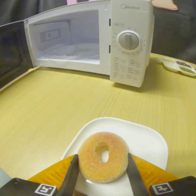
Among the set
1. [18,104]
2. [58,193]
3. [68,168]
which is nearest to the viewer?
[58,193]

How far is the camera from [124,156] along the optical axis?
0.421 feet

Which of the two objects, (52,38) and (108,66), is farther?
(52,38)

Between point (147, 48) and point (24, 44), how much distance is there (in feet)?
1.406

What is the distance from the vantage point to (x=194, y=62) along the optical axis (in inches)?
19.81

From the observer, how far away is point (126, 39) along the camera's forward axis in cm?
20.7

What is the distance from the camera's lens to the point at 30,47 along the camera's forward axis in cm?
37.3

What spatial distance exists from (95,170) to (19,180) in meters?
0.084

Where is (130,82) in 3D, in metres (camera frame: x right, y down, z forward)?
(0.079, -0.043, 0.280)

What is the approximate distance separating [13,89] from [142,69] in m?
0.402

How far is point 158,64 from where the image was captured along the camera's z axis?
0.450 metres

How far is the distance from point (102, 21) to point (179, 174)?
0.375 meters

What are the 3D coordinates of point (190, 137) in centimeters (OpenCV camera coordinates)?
(18.1, 8.3, 17.1)

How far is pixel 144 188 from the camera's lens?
0.060m

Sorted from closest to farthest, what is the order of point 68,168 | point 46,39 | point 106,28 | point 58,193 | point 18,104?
point 58,193, point 68,168, point 106,28, point 18,104, point 46,39

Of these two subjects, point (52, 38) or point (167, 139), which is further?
point (52, 38)

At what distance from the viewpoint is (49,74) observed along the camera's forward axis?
0.394 m

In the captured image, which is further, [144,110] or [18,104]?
[18,104]

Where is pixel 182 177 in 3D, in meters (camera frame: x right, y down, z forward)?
(0.133, 0.138, 0.110)

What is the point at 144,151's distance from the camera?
0.516 ft

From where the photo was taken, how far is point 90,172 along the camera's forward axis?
0.111 metres

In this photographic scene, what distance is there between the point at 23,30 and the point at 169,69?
1.957ft

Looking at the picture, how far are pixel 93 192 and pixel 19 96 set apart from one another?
33.1 cm
